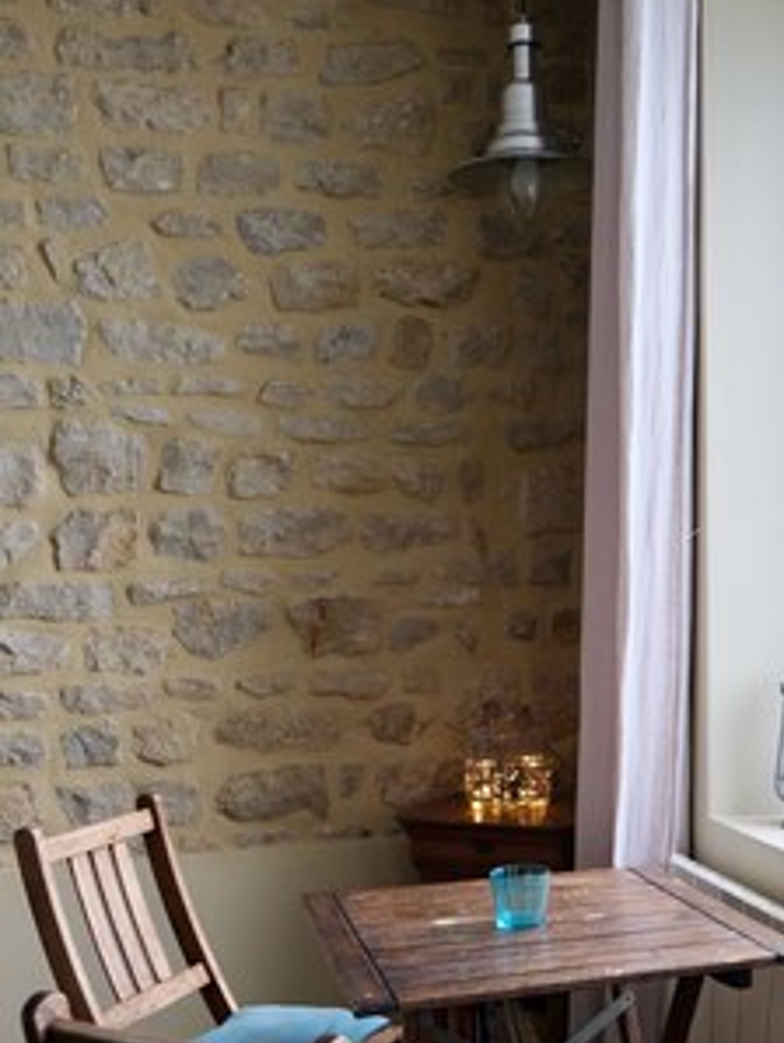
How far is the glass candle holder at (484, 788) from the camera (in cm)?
294.1
